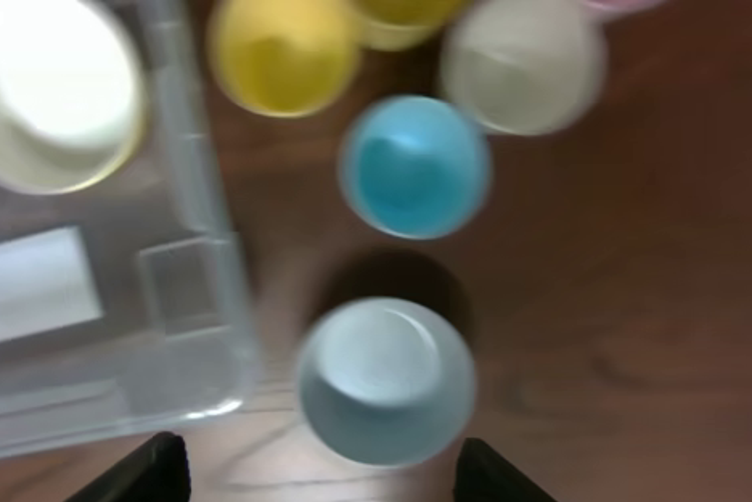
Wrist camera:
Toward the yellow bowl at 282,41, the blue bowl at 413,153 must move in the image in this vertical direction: up.
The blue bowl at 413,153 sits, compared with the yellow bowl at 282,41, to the right in the photo.
